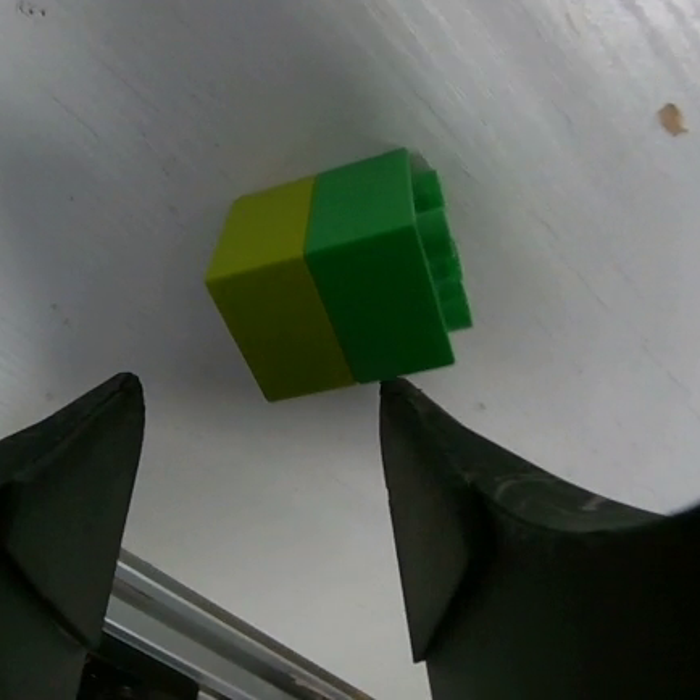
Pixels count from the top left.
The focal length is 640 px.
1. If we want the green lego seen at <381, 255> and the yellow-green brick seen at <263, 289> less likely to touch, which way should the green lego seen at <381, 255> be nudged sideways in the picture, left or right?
right
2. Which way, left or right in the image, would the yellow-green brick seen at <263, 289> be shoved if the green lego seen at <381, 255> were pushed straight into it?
left
